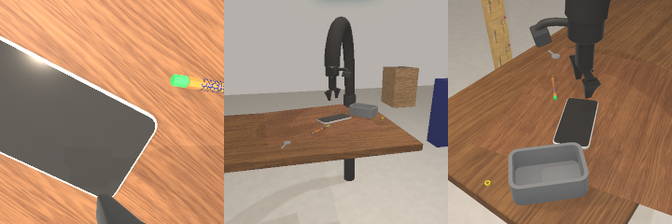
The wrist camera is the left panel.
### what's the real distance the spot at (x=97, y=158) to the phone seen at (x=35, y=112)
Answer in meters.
~0.058 meters

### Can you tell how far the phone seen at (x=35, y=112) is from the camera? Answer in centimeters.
~19.8 centimeters

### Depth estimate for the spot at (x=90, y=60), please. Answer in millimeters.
~205 millimeters

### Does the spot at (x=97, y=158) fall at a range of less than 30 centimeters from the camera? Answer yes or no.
yes

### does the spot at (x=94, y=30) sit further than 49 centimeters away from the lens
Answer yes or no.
no

